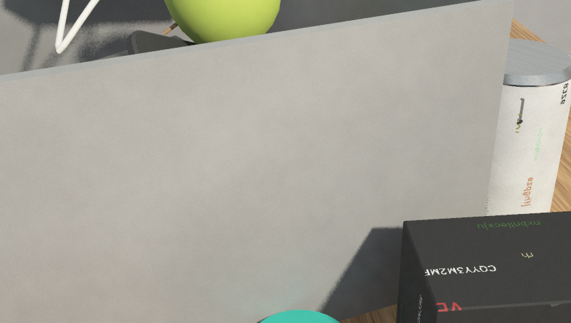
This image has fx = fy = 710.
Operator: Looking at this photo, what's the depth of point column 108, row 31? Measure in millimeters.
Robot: ~649 mm
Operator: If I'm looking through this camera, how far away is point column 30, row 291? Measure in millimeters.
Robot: ~311 mm
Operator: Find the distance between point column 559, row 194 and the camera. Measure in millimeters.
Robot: ~501 mm
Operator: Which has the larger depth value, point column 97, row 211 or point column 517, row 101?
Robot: point column 517, row 101
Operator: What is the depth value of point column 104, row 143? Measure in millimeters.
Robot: ~292 mm
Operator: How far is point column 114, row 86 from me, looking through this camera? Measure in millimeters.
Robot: ~282 mm
